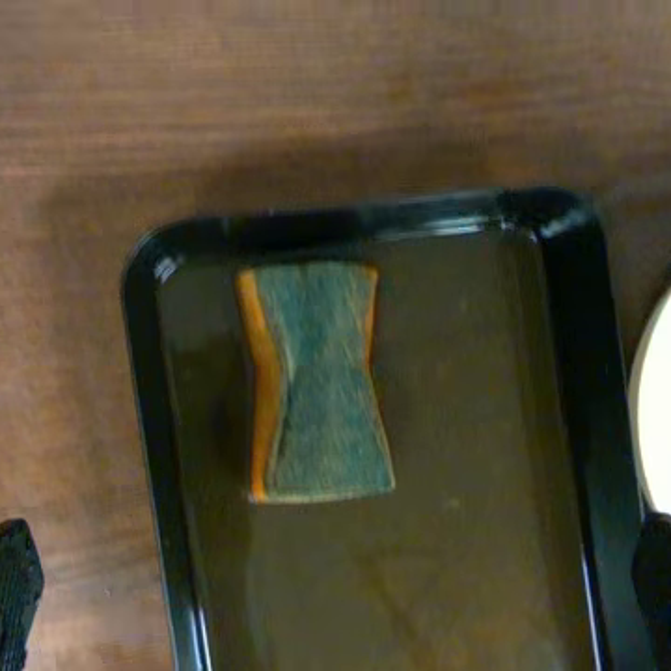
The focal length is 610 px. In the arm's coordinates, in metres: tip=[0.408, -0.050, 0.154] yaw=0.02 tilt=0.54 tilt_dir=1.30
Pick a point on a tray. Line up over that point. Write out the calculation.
Tray: pixel (457, 575)
Going straight down, the gripper lands at: (278, 446)
Offset right in the picture ≈ 0.082 m
Offset up in the picture ≈ -0.062 m
Picture right, in the arm's axes = (cos(yaw), sin(yaw)) = (cos(0.02), sin(0.02)) = (1.000, 0.020)
Picture up, in the arm's axes = (-sin(yaw), cos(yaw)) = (-0.020, 1.000)
Move = offset right · picture right + offset up · picture up = 0.082 · (1.000, 0.020) + (-0.062) · (-0.020, 1.000) = (0.083, -0.060) m
Goal = tip + move = (0.408, -0.050) + (0.083, -0.060) = (0.491, -0.110) m
Distance to move = √(0.083² + (-0.060)²) = 0.102 m
Already lined up (within 0.02 m)? 0.102 ≥ 0.02, so no
